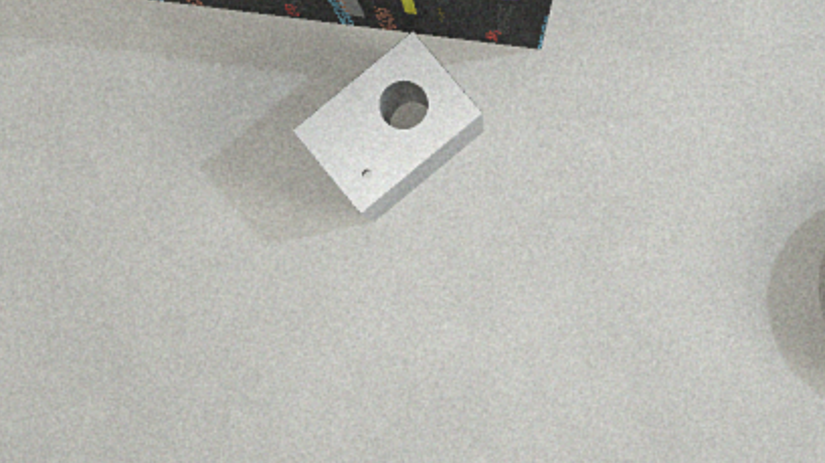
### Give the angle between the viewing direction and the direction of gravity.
6°

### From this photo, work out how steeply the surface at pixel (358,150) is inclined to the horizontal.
0°

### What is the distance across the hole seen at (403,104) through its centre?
23 mm

